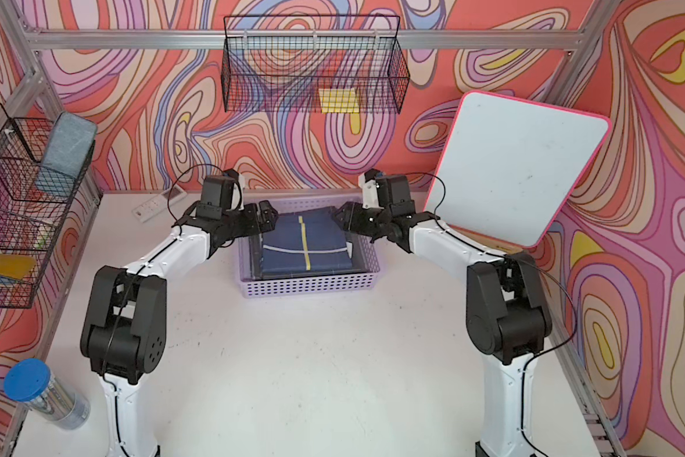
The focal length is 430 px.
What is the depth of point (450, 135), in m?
0.94
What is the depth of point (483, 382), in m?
0.65
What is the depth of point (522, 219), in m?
0.96
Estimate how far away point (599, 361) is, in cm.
89.6
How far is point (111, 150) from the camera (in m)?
1.15
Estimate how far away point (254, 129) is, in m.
1.11
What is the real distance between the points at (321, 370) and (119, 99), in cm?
79.3
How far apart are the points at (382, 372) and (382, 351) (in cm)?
4.5
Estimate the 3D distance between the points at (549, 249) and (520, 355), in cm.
59.3
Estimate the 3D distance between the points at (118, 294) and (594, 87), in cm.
104.8
